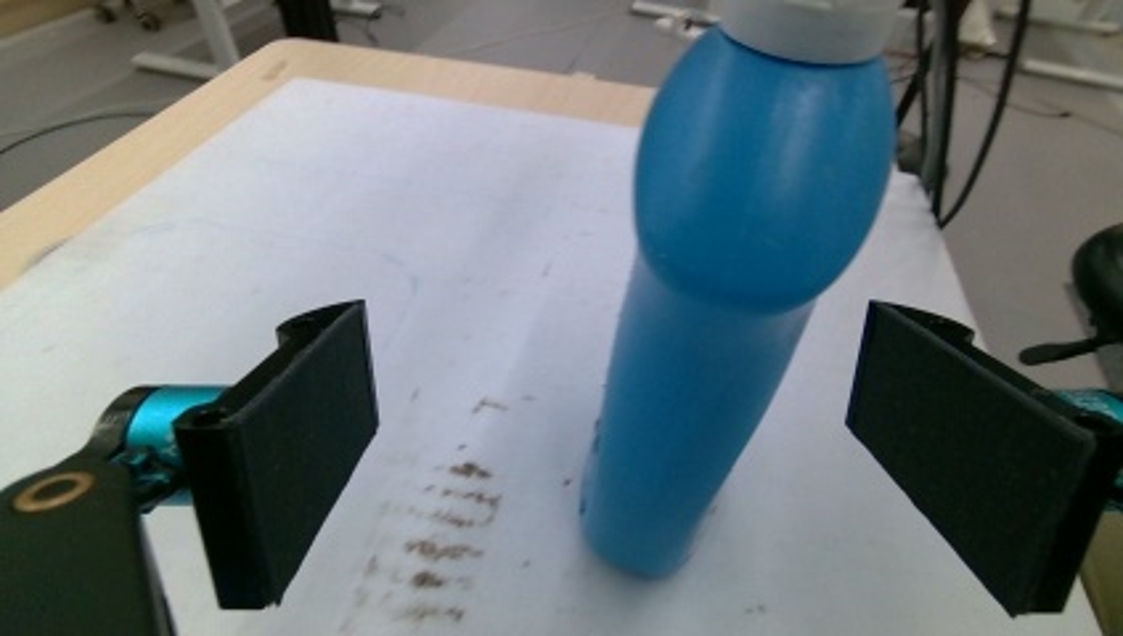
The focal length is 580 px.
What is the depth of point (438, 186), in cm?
37.7
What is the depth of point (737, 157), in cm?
10.4
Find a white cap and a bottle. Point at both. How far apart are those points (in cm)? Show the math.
White cap: at (819, 33), depth: about 9.7 cm
Bottle: at (766, 139), depth: about 10.2 cm
Gap in the image plane: about 1.8 cm
Depth gap = 10.2 - 9.7 = 0.5 cm
Distance = sqrt(gap in the image plane^2 + depth gap^2) = sqrt(1.8^2 + 0.5^2) = 1.9 cm
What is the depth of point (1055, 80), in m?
2.328
